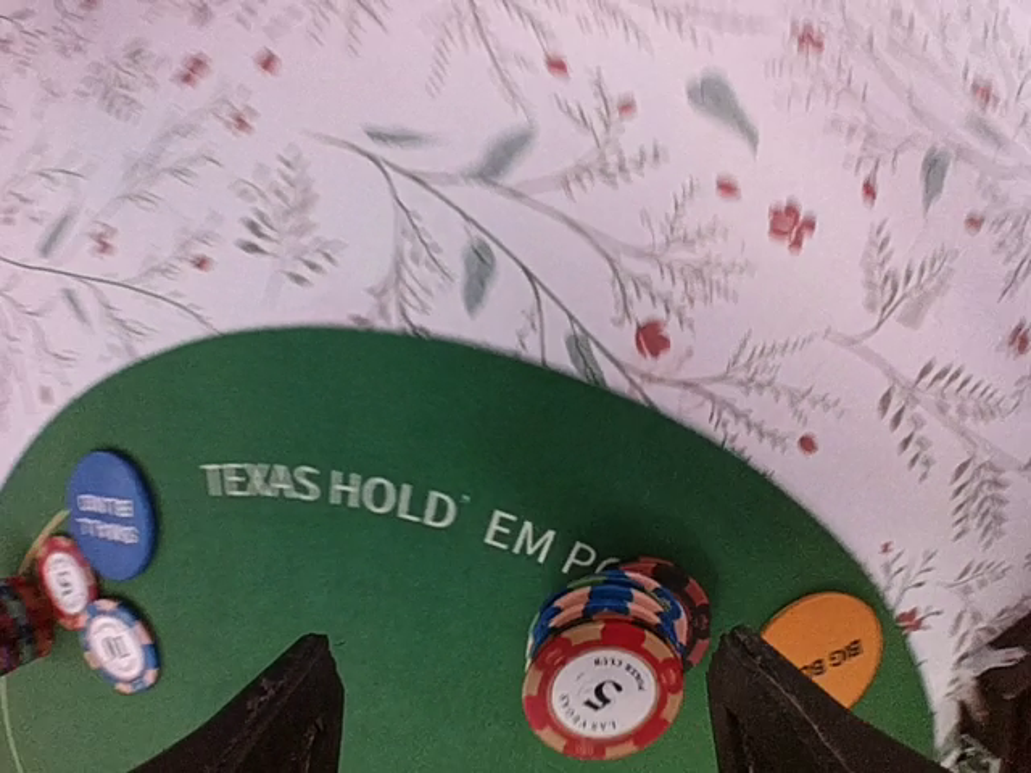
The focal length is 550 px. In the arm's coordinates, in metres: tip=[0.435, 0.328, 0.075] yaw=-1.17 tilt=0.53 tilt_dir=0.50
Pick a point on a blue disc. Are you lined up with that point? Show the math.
Blue disc: pixel (108, 500)
Where the gripper would land: (537, 583)
Gap right in the image ≈ -0.154 m
Gap up in the image ≈ 0.021 m
Image right, in the arm's axes = (cos(yaw), sin(yaw)) = (cos(-1.17), sin(-1.17)) = (0.390, -0.921)
Image up, in the arm's axes = (-sin(yaw), cos(yaw)) = (0.921, 0.390)
Move = gap right * image right + gap up * image up = -0.154 * (0.390, -0.921) + 0.021 * (0.921, 0.390) = (-0.041, 0.150) m
New position = tip + move = (0.435, 0.328) + (-0.041, 0.150) = (0.394, 0.478) m
Distance to move = sqrt((-0.041)^2 + 0.150^2) = 0.156 m
Lined up (within 0.02 m)? 0.156 >= 0.02, so no
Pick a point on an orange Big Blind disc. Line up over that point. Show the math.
Orange Big Blind disc: pixel (828, 635)
Where the gripper would land: (537, 583)
Gap right in the image ≈ 0.092 m
Gap up in the image ≈ -0.025 m
Image right, in the arm's axes = (cos(yaw), sin(yaw)) = (cos(-1.17), sin(-1.17)) = (0.390, -0.921)
Image up, in the arm's axes = (-sin(yaw), cos(yaw)) = (0.921, 0.390)
Move = gap right * image right + gap up * image up = 0.092 * (0.390, -0.921) + (-0.025) * (0.921, 0.390) = (0.013, -0.094) m
New position = tip + move = (0.435, 0.328) + (0.013, -0.094) = (0.448, 0.234) m
Distance to move = sqrt(0.013^2 + (-0.094)^2) = 0.095 m
Lined up already (within 0.02 m)? 0.095 >= 0.02, so no
